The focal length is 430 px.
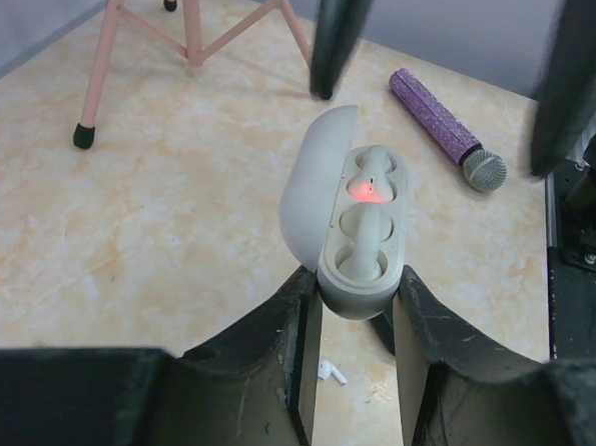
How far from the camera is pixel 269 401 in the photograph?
0.208 ft

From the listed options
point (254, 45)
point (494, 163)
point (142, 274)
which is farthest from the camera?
point (254, 45)

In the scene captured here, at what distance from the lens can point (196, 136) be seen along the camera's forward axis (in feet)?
1.812

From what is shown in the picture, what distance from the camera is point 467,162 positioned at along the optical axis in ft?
1.784

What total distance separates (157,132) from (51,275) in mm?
208

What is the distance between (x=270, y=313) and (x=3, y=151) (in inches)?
20.44

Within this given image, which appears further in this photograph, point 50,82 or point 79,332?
point 50,82

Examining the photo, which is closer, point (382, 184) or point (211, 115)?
point (382, 184)

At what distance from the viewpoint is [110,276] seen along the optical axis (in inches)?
16.96

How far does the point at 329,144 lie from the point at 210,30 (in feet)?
2.125

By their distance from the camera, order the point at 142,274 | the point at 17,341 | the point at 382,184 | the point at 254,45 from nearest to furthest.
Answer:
the point at 382,184, the point at 17,341, the point at 142,274, the point at 254,45

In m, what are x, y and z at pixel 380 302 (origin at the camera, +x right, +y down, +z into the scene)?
(0.022, 0.022, 0.115)

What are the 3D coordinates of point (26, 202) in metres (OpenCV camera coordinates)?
(-0.269, -0.021, 0.470)

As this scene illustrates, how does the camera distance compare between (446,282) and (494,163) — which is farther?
(494,163)

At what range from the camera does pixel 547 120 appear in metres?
0.077

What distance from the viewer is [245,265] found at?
45.2cm

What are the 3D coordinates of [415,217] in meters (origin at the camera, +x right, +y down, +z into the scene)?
(0.144, -0.007, 0.515)

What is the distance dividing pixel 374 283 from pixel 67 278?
38.9 cm

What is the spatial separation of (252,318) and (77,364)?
6.1cm

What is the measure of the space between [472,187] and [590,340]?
23.2cm

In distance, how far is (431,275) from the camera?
0.469 m

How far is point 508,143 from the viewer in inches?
24.59

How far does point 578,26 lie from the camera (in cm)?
7.3
